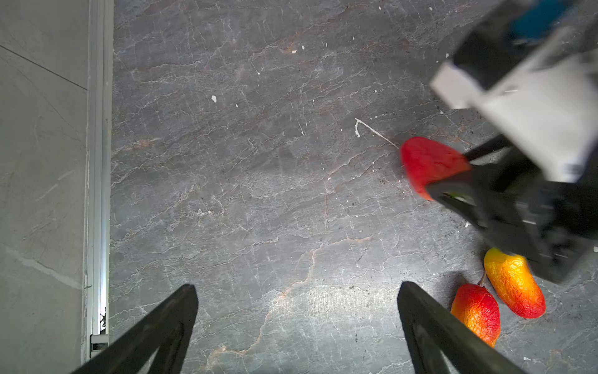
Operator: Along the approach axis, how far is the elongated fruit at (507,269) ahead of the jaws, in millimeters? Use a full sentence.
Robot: The remaining forward travel before the fingers are even with the elongated fruit at (507,269) is 108 millimeters.
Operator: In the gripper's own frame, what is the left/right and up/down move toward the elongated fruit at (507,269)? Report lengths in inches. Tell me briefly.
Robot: Move 9.5 inches right and 4.2 inches down.
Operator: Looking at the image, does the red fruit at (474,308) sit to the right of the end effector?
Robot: yep
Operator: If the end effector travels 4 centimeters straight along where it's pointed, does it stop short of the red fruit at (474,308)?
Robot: yep
